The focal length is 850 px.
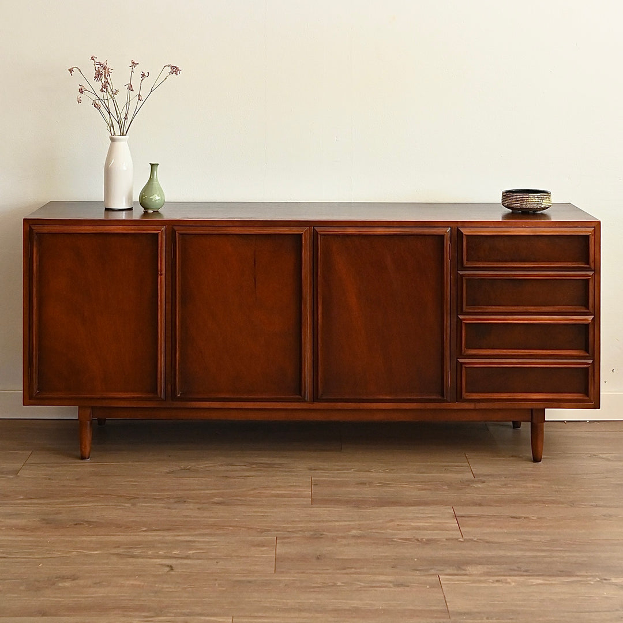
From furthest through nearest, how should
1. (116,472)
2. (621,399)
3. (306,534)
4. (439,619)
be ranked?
(621,399), (116,472), (306,534), (439,619)

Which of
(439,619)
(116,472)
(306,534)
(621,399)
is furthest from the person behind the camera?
(621,399)

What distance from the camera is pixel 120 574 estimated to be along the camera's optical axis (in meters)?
2.05

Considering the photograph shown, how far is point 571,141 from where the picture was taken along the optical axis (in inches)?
123

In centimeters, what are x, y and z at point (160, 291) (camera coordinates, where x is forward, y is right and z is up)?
(267, -47, 6)

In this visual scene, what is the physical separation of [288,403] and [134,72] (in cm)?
132

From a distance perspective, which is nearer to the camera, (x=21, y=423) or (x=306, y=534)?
(x=306, y=534)

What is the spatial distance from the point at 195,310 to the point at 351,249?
0.53 m

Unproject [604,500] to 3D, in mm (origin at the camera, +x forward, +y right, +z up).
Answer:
(2490, 854, -551)

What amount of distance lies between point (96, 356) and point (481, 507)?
1.27 metres

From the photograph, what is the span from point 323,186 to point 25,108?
111cm

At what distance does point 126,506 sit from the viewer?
8.00ft

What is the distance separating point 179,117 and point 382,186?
782 millimetres

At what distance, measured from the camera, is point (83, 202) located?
3.08 metres

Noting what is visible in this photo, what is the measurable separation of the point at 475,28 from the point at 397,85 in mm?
336

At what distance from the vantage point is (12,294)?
3182mm

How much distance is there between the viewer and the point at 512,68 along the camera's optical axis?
3072 mm

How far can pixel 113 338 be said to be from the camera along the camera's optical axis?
106 inches

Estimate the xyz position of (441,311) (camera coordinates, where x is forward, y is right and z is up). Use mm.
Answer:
(2684, 409, 1)

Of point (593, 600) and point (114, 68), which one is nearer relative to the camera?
point (593, 600)

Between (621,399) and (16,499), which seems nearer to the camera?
(16,499)

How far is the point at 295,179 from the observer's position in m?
3.14

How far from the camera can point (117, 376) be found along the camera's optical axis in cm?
272
